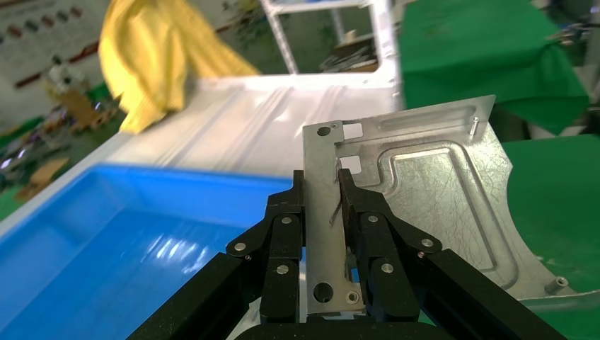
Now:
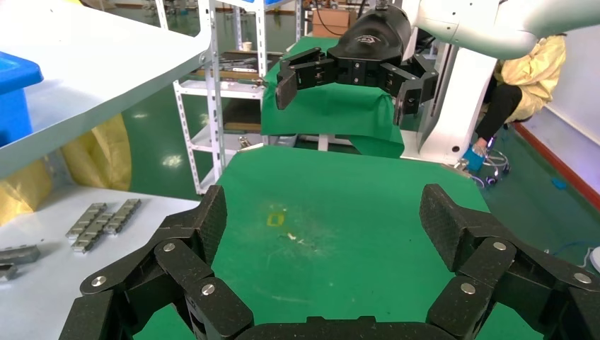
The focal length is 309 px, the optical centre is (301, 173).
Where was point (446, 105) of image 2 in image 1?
out of view
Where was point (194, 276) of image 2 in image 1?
on the gripper
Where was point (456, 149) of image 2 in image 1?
out of view
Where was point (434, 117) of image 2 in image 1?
out of view
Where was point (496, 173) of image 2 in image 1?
out of view
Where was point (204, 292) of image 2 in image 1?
on the gripper
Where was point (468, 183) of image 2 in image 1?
out of view
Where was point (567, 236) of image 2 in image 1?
out of view
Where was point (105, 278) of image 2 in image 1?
on the gripper
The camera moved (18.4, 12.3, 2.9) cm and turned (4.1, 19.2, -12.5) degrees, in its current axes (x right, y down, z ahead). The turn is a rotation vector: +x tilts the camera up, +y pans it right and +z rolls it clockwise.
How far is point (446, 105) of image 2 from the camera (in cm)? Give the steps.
In image 1: out of view, so can't triangulate
Depth: about 173.5 cm
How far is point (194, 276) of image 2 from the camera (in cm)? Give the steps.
In image 1: it moves with the camera, so can't triangulate
Depth: about 9.3 cm
